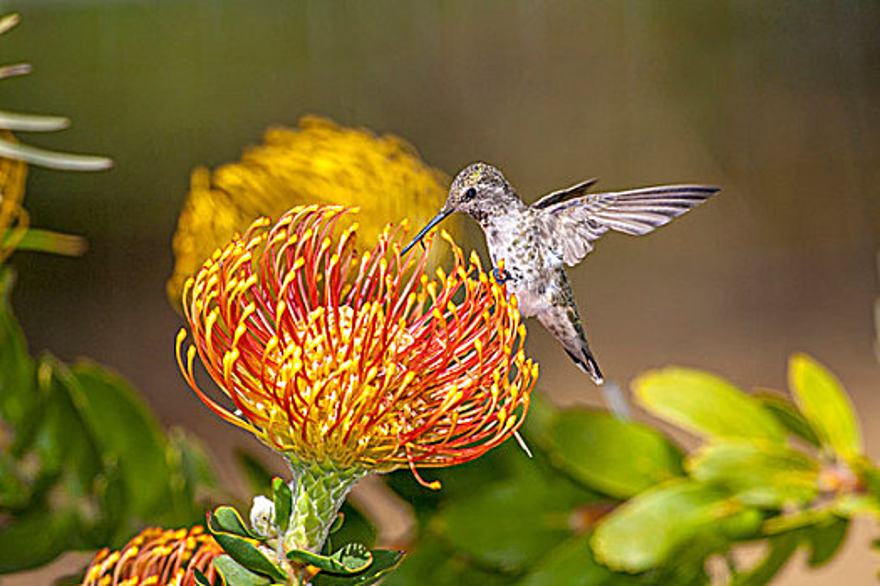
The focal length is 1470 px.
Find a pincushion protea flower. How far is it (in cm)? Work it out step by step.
Pixel: (356, 354)
Edges: (185, 303), (527, 404)
Span in the image = √((527 − 185)² + (404 − 303)²) = 357 px
True span ≈ 9.7 cm
Depth = focal length × true span ÷ span in the image = 1470 × 9.7 ÷ 357 = 39.9 cm
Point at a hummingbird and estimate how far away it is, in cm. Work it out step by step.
Pixel: (557, 240)
Edges: (406, 246), (718, 190)
Span in the image = √((718 − 406)² + (246 − 190)²) = 317 px
True span ≈ 8.8 cm
Depth = focal length × true span ÷ span in the image = 1470 × 8.8 ÷ 317 = 40.8 cm
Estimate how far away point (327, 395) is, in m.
0.396
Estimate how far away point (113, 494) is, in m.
0.615
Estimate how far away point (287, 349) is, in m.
0.402
